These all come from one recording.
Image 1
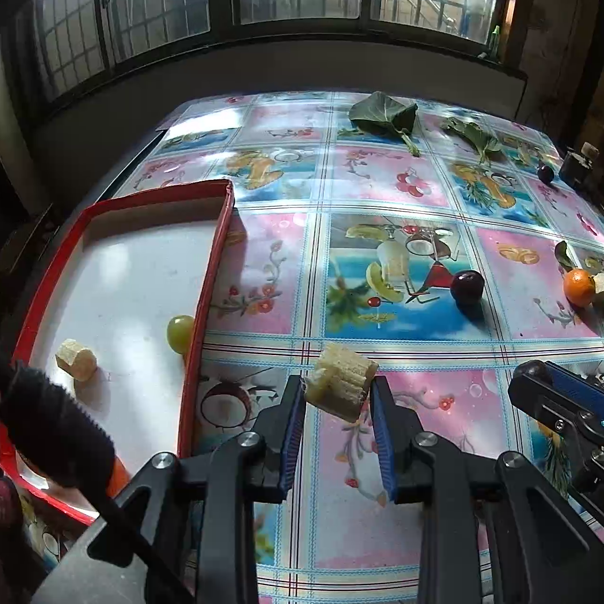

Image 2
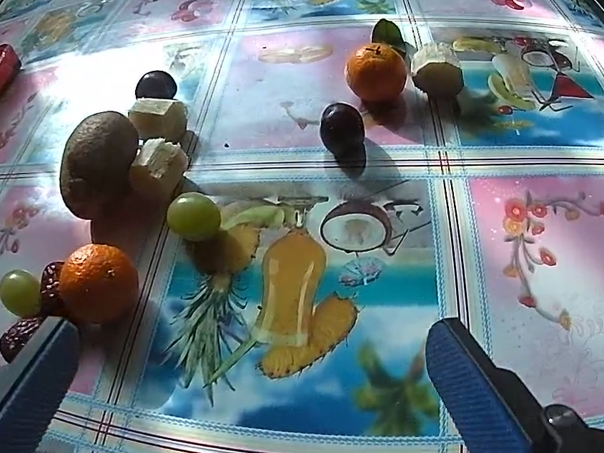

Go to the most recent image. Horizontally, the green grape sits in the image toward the left.
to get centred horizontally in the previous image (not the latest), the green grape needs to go right.
